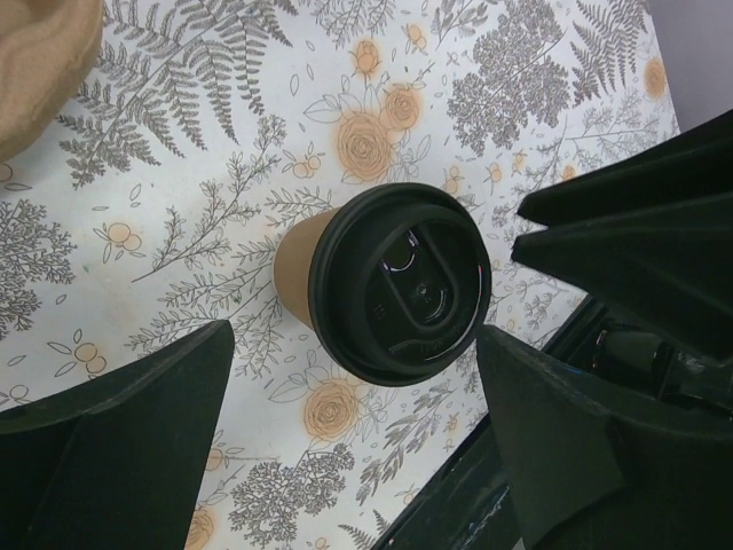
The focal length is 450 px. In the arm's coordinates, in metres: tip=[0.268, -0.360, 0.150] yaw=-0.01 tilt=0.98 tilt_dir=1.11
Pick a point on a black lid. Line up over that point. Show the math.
Black lid: pixel (401, 272)
Going straight down, the gripper lands at: (311, 322)
Error right in the picture ≈ 0.033 m
Error up in the picture ≈ 0.020 m
Picture right, in the arm's axes = (cos(yaw), sin(yaw)) = (cos(-0.01), sin(-0.01)) = (1.000, -0.010)
Picture up, in the arm's axes = (-sin(yaw), cos(yaw)) = (0.010, 1.000)
Move = error right × picture right + error up × picture up = 0.033 × (1.000, -0.010) + 0.020 × (0.010, 1.000) = (0.033, 0.020) m
Target = tip + move = (0.268, -0.360) + (0.033, 0.020) = (0.301, -0.340) m
Distance to move = √(0.033² + 0.020²) = 0.039 m
Lined up before the move (within 0.02 m)? 0.039 ≥ 0.02, so no
